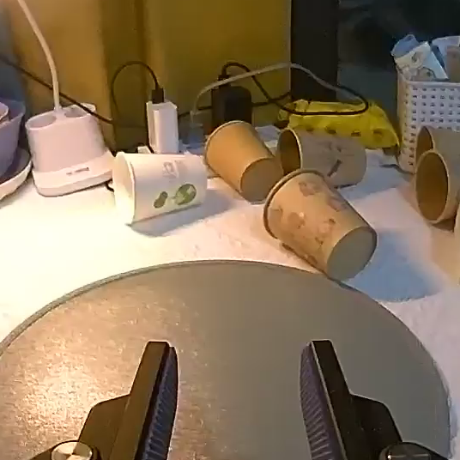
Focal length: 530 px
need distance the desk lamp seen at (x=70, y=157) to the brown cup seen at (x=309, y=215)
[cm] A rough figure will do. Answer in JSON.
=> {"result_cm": 34}
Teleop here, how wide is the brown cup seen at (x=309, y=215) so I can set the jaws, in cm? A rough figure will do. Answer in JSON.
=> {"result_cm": 6}
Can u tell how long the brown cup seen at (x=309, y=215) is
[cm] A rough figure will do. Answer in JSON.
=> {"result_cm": 10}
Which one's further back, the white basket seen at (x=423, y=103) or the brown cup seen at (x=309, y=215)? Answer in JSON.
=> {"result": "white basket"}
